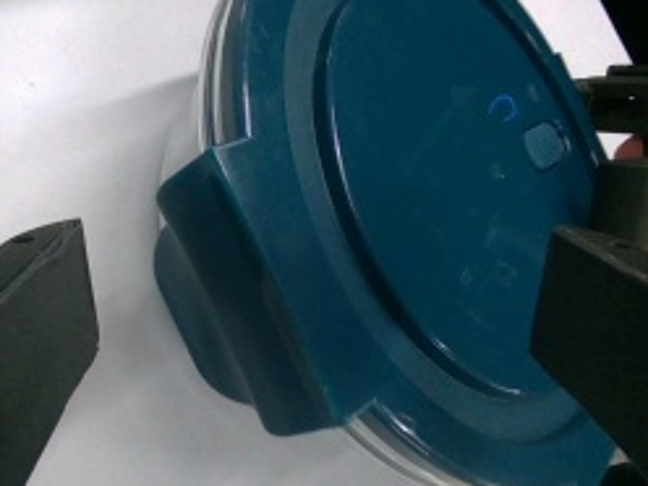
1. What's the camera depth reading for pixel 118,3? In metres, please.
0.173m.
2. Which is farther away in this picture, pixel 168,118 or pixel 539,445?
Pixel 168,118.
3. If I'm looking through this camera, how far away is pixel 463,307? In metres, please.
0.122m.
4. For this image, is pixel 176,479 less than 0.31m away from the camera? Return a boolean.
True
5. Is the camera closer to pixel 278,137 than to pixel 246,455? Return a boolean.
True
